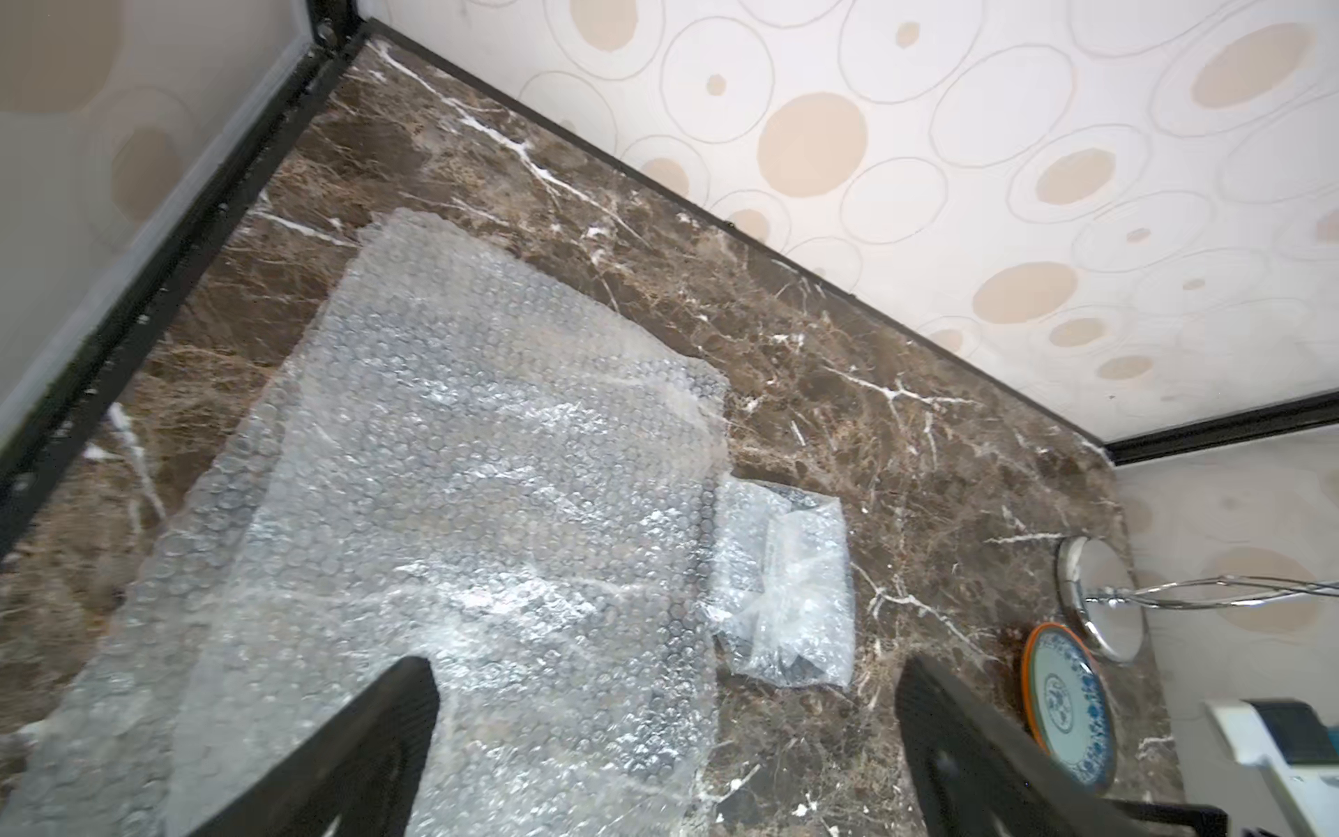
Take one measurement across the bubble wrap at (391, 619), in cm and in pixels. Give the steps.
Physical span ≈ 35.6 cm
Edge pixels: (185, 505), (691, 786)
Span in the image = √((691 - 185)² + (786 - 505)²) = 579 px
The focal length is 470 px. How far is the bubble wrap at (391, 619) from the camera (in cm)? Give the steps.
Distance = focal length × physical span / span in the image = 470 × 35.6 / 579 = 28.9 cm
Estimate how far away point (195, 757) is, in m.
0.227
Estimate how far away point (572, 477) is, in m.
0.359
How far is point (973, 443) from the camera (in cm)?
60.4
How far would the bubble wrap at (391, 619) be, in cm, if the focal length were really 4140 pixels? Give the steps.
Distance = focal length × physical span / span in the image = 4140 × 35.6 / 579 = 254.5 cm
